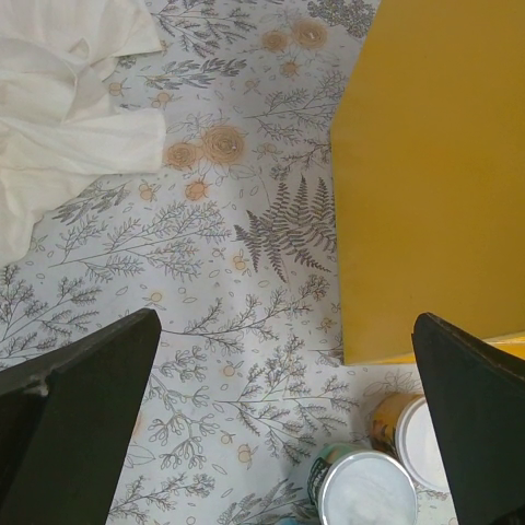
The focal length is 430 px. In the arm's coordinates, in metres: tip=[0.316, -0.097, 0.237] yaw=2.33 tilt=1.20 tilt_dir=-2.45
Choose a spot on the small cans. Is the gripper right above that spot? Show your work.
Small cans: pixel (365, 490)
Spot straight below the gripper: (244, 371)
Error right in the image ≈ 0.081 m
Error up in the image ≈ -0.083 m
Image right, in the arm's axes = (cos(yaw), sin(yaw)) = (cos(2.33), sin(2.33)) = (-0.688, 0.725)
Image up, in the arm's axes = (-sin(yaw), cos(yaw)) = (-0.725, -0.688)
Move = error right × image right + error up × image up = 0.081 × (-0.688, 0.725) + (-0.083) × (-0.725, -0.688) = (0.004, 0.116) m
Goal = tip + move = (0.316, -0.097) + (0.004, 0.116) = (0.320, 0.019) m
Length of the move = √(0.004² + 0.116²) = 0.116 m
Lined up (within 0.02 m)? 0.116 ≥ 0.02, so no
